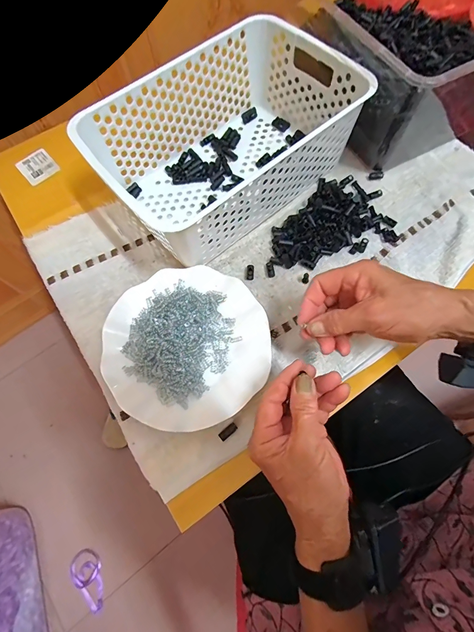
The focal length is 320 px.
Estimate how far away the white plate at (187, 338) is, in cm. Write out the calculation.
Endpoints: (101, 350), (272, 350)
Real span ≈ 19.5 cm
Span in the image = 272 − 101 = 171 px
Depth = focal length × real span / span in the image = 320 × 19.5 / 171 = 36.5 cm
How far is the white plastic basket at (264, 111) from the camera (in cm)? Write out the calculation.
Endpoints: (137, 219), (350, 58)
Real span ≈ 34.3 cm
Span in the image = √((350 − 137)² + (219 − 58)²) = 267 px
Depth = focal length × real span / span in the image = 320 × 34.3 / 267 = 41.1 cm
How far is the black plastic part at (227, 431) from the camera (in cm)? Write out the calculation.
Endpoints: (219, 438), (236, 424)
Real span ≈ 2.3 cm
Span in the image = √((236 − 219)² + (438 − 424)²) = 22 px
Depth = focal length × real span / span in the image = 320 × 2.3 / 22 = 33.5 cm
